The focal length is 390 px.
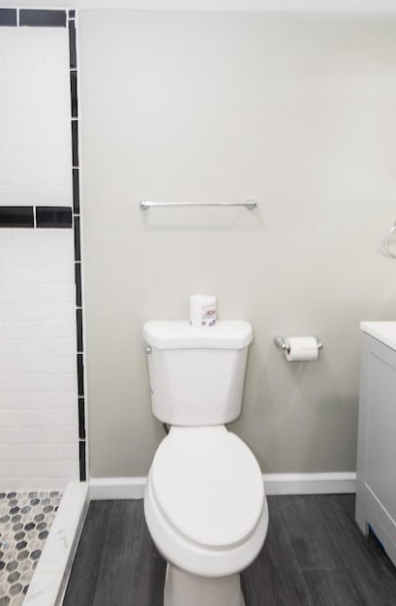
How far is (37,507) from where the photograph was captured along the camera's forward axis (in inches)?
70.0

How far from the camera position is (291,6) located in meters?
1.38

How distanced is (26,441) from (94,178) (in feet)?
3.90

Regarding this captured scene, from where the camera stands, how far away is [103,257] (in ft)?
5.33

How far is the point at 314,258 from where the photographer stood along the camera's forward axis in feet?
5.57

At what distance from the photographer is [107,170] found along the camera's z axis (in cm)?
153

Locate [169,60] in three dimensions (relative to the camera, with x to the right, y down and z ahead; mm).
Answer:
(-114, -993, 1431)

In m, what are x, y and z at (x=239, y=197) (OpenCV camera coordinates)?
(0.18, -0.46, 1.60)

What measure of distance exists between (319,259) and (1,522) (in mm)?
1696

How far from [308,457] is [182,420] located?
68cm

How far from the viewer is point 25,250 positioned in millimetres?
1598

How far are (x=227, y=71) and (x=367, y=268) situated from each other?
1036 millimetres

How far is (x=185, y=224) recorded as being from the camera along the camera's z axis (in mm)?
1611

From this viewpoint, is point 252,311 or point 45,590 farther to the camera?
point 252,311

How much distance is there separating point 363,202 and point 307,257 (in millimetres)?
337

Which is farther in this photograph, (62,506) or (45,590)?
(62,506)

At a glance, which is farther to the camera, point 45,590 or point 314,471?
point 314,471

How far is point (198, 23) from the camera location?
140cm

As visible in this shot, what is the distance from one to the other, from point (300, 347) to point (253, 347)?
0.21 m

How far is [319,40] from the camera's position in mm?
1454

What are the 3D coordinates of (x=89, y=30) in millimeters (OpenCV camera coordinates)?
(-440, -1104, 1381)
